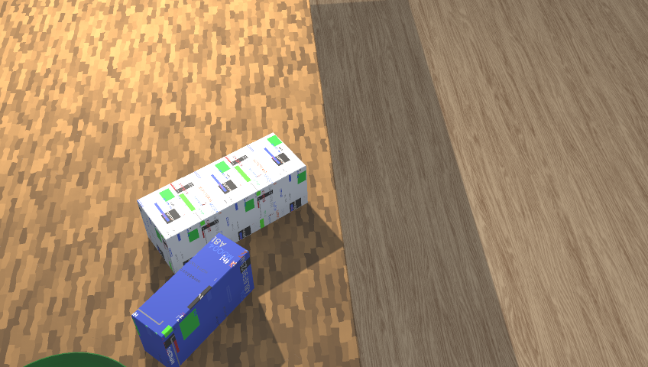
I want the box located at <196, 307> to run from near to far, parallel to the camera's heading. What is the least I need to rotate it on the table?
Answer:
About 37 degrees.
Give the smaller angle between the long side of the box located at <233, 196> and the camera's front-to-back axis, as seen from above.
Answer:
About 55 degrees.
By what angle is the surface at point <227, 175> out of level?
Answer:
About 0 degrees.
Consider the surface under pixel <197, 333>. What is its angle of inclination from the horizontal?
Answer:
About 90 degrees.
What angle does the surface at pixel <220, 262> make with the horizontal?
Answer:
About 0 degrees.
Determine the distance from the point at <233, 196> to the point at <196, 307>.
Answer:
About 0.179m.
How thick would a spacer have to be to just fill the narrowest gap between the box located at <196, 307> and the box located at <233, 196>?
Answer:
About 0.033m.
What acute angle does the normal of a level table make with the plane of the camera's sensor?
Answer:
About 48 degrees.
